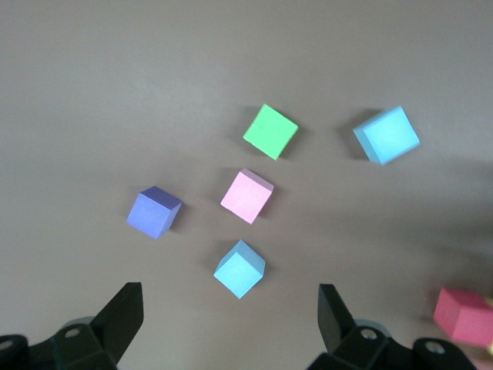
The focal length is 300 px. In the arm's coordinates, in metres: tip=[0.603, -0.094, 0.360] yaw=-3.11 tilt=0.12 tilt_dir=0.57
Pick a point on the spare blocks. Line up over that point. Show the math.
Spare blocks: pixel (246, 196)
Spot straight below the gripper: (262, 198)
Gap right in the image: about -0.025 m
Gap up in the image: about 0.003 m
Image right, in the arm's axes = (cos(yaw), sin(yaw)) = (cos(-3.11), sin(-3.11)) = (-1.000, -0.032)
Image up, in the arm's axes = (-sin(yaw), cos(yaw)) = (0.032, -1.000)
Move = gap right * image right + gap up * image up = -0.025 * (-1.000, -0.032) + 0.003 * (0.032, -1.000) = (0.025, -0.002) m
Goal = tip + move = (0.603, -0.094) + (0.025, -0.002) = (0.628, -0.096) m
Length of the move = sqrt(0.025^2 + (-0.002)^2) = 0.025 m
Lined up to begin with (within 0.02 m)? 0.025 >= 0.02, so no
